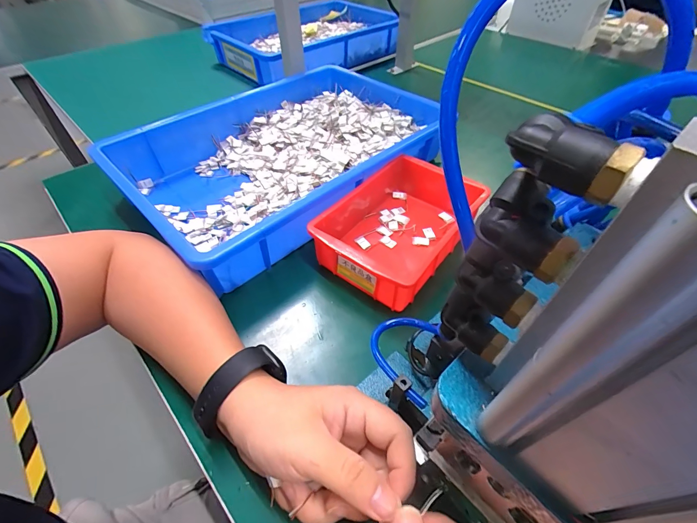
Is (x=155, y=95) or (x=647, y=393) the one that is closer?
(x=647, y=393)

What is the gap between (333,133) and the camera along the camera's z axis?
0.523 metres

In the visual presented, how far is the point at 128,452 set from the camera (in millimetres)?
1053

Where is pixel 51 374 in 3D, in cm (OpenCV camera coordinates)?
(-92.5, 35.1, 103.3)

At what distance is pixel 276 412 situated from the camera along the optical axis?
0.718ft

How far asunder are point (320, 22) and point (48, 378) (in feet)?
4.372

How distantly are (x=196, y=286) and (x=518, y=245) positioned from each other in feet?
0.908

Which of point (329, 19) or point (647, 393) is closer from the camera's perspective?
point (647, 393)

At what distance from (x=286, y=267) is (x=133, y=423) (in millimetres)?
1062

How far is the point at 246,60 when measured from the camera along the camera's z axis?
0.724 metres

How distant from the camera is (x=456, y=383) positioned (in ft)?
0.431

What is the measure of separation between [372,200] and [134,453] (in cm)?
116.5

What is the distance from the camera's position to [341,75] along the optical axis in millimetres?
612

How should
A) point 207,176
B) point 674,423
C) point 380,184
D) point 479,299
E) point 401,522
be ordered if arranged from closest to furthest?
point 674,423, point 479,299, point 401,522, point 380,184, point 207,176

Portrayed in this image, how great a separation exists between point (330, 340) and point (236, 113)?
405mm

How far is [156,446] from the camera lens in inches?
42.15

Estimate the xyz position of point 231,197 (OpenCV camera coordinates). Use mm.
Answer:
(-166, -91, 469)

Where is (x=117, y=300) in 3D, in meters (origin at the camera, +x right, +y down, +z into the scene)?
(-0.199, 0.034, 0.286)

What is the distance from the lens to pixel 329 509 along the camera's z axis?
0.199m

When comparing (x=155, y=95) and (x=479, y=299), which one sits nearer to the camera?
(x=479, y=299)

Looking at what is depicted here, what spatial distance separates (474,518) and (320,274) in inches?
10.33

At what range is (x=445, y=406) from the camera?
0.412 ft

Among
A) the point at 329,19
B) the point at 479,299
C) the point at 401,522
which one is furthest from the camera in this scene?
the point at 329,19
